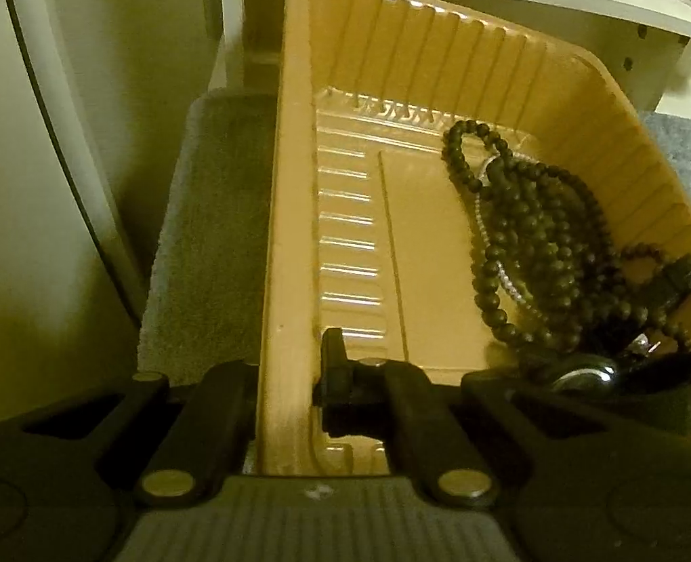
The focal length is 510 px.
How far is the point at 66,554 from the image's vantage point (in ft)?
0.145

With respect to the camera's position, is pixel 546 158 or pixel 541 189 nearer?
pixel 541 189

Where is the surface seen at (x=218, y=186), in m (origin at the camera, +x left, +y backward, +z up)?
(0.069, -0.264, 0.050)

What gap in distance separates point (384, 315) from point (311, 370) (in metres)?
0.100

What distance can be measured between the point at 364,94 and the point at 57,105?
10.56 inches

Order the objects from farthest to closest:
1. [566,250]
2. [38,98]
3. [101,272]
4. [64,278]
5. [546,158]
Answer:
[101,272] → [64,278] → [38,98] → [546,158] → [566,250]

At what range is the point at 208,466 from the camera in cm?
6.6

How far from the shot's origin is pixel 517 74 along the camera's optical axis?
276 mm

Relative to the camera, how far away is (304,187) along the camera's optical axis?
15.6cm

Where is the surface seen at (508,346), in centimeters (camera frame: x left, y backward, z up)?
(-7.5, -22.4, -3.1)

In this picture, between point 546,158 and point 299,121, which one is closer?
point 299,121

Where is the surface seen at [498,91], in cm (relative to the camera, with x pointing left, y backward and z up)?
(-9.6, -28.5, 11.4)

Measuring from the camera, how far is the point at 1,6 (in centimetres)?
25.2

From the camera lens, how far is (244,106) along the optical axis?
0.300 metres

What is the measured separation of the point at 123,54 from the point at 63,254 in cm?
19.1

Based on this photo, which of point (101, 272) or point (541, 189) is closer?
point (541, 189)

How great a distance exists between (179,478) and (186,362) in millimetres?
156

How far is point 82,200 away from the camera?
45.6 cm

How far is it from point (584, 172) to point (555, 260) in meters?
0.079

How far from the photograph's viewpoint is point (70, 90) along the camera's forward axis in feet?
1.182

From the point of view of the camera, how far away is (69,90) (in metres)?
0.356

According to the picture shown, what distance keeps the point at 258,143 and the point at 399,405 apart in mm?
229

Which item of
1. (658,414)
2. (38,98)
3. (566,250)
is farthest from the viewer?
(38,98)
